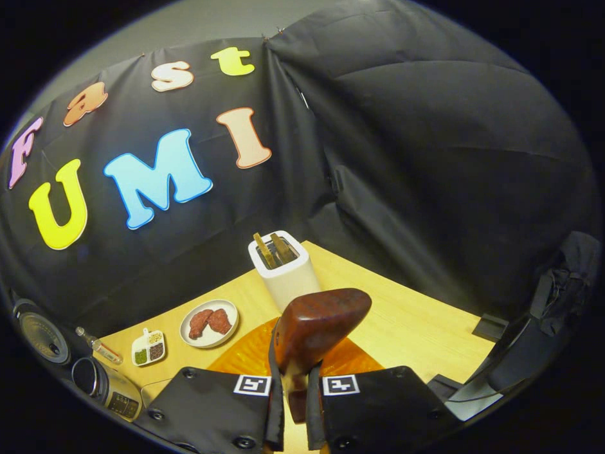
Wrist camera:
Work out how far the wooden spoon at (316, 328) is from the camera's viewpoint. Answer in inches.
Somewhere near 2.5 inches.
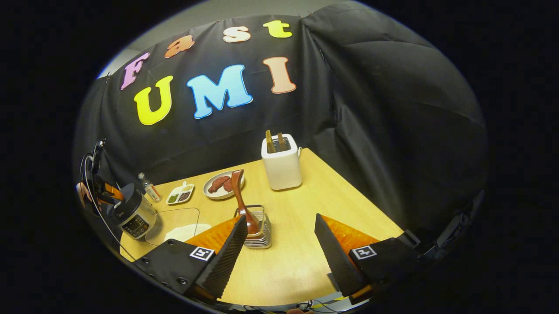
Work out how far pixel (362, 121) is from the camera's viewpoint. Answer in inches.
Somewhere near 27.9 inches.
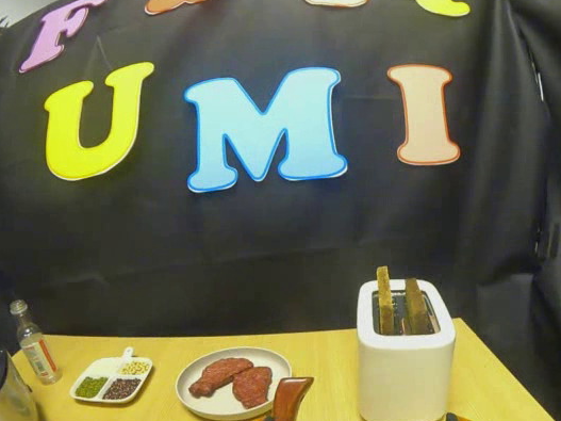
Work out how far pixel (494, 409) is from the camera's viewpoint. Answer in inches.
Somewhere near 13.1 inches.
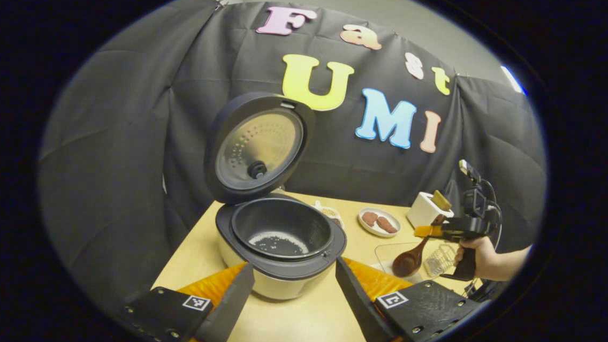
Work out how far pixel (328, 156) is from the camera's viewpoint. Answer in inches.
Somewhere near 33.2 inches.
